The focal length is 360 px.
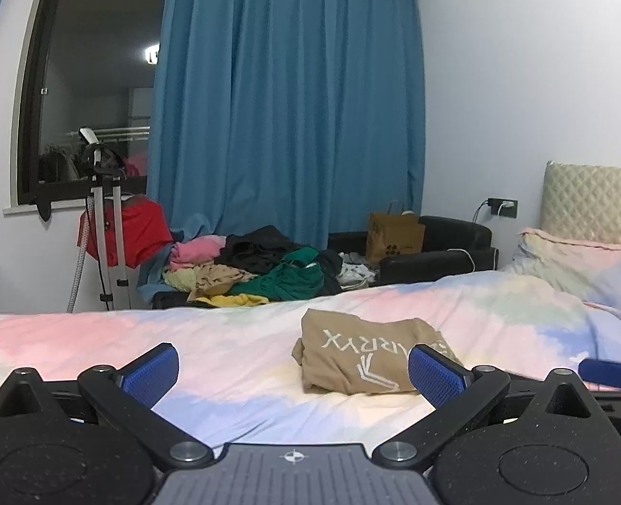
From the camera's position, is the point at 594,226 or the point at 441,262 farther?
the point at 441,262

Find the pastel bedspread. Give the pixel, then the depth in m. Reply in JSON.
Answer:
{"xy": [220, 349], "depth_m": 0.630}

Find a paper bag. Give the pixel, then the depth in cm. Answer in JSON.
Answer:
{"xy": [395, 236], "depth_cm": 188.3}

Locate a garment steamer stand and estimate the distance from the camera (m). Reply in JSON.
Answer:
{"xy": [101, 234], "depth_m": 1.098}

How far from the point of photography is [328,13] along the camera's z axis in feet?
5.816

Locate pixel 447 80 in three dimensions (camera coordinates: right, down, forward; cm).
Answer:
(83.7, -104.0, 187.1)

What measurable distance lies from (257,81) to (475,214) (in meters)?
1.360

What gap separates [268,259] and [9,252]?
138.2 centimetres

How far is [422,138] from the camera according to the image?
84.70 inches

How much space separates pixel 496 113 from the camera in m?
1.582

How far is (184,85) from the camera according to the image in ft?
5.046

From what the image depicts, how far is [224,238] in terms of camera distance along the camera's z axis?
1702mm

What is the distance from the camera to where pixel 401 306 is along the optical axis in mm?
849

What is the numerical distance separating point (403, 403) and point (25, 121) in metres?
2.101

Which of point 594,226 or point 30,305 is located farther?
point 30,305

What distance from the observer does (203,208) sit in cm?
171.4

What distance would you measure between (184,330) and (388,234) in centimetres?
138.6

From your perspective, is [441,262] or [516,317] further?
[441,262]

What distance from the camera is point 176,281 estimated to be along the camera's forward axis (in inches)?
56.92

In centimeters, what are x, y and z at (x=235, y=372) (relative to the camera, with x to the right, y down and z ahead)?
(-12.2, 19.7, 55.9)
